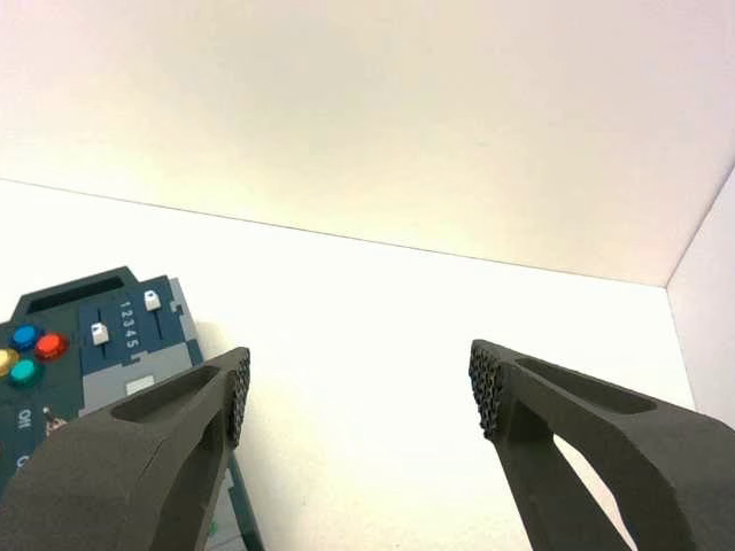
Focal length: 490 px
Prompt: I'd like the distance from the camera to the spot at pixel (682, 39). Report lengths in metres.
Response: 0.491 metres from the camera.

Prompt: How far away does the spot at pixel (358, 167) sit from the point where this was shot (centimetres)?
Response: 65.2 centimetres from the camera.

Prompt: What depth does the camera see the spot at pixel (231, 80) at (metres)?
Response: I'd say 0.608 metres.

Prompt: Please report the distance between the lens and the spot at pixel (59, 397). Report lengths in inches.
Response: 17.0 inches or so.

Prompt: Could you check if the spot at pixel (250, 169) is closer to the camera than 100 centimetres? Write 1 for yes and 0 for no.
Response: 1

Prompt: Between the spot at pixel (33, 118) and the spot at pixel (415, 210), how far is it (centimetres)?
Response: Just about 59.6 centimetres.

